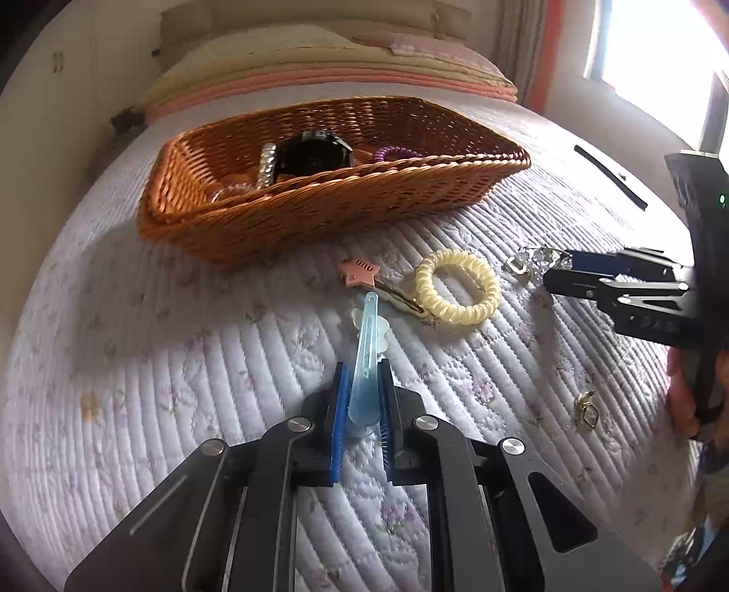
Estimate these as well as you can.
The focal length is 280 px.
**Using depth, how far is the pale blue hair clip at (x=367, y=351) from the black watch at (x=315, y=153)? Reply in plain English.**
137 mm

**Give me the direct distance from the star hairpin at (x=360, y=271) to pixel (x=253, y=296). Reply in plain English.**
Looks like 63 mm.

**How far would I have to move to get from pixel (x=251, y=84) to pixel (x=542, y=239) in a straight line? Reply in plain English.**
Looks like 1014 mm.

**what is distance of the star hairpin at (x=360, y=271) to the camera
Reply in plain English.**
Around 155 mm.

**What's the straight distance from pixel (x=403, y=338) over to pixel (x=367, y=99)? Reply in plain English.**
262 mm or so.

**Measured from the camera, is the pale blue hair clip at (x=367, y=351) farther than the black watch at (x=315, y=153)? (yes/no)**
No.

**How far into the scene is pixel (x=542, y=239), counting from the camera? Reply in plain English.**
Pixel (x=542, y=239) sits about 211 mm away.

